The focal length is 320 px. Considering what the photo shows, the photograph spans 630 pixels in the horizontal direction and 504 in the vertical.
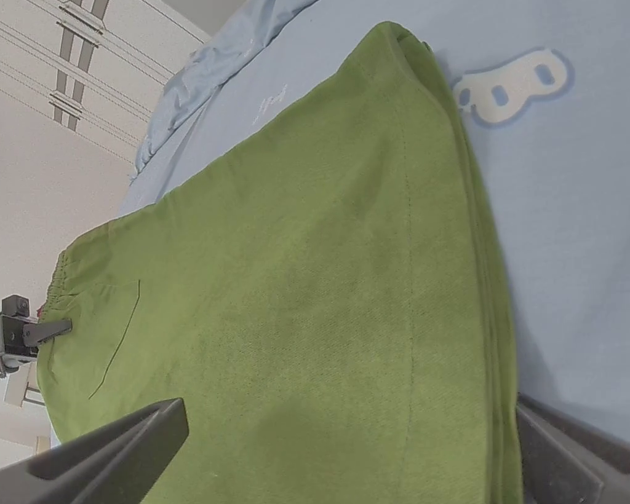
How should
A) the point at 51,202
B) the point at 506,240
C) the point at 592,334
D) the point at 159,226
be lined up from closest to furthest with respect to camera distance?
1. the point at 592,334
2. the point at 506,240
3. the point at 159,226
4. the point at 51,202

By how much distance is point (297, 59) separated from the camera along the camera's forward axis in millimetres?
301

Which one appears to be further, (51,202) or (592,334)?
(51,202)

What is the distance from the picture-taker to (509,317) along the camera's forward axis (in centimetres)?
7.7

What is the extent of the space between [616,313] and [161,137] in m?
1.004

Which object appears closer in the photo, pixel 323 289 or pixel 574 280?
pixel 574 280

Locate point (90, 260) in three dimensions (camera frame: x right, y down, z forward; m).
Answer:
(-0.252, 0.010, 0.315)

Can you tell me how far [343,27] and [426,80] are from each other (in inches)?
7.73

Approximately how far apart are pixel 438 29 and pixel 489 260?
145 mm

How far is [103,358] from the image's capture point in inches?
9.70

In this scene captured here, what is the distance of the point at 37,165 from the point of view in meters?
2.593

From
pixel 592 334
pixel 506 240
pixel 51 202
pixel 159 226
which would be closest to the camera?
pixel 592 334

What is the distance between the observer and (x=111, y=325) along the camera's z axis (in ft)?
0.865

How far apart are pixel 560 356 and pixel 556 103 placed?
3.33 inches

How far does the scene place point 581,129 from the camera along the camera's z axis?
0.259 ft

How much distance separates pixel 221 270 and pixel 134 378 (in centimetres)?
11.4

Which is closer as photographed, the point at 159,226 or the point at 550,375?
the point at 550,375

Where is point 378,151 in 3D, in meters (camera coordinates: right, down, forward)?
(0.025, -0.039, 0.121)

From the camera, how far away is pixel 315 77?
0.790 ft

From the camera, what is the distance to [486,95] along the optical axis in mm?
112

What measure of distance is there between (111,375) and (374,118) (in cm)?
26.7

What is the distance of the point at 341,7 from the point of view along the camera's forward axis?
28.5 cm

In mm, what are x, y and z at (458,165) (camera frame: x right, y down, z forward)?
(47, -29, 97)
